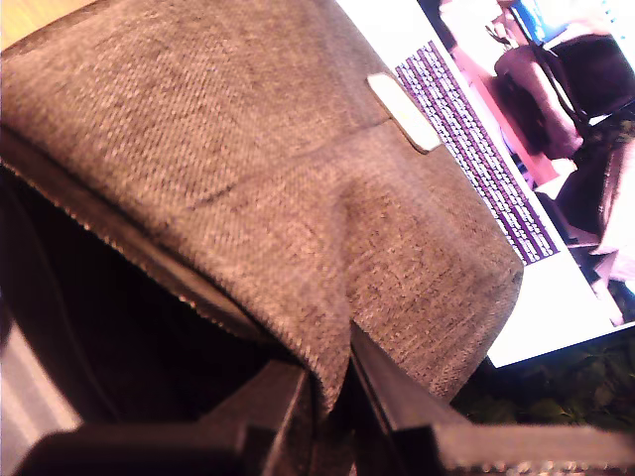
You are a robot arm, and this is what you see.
the spot at (477, 388) or the spot at (315, 459) farther away: the spot at (477, 388)
the spot at (571, 374) vs the spot at (469, 411) nearer: the spot at (571, 374)
the spot at (364, 415) depth estimate: 0.093m
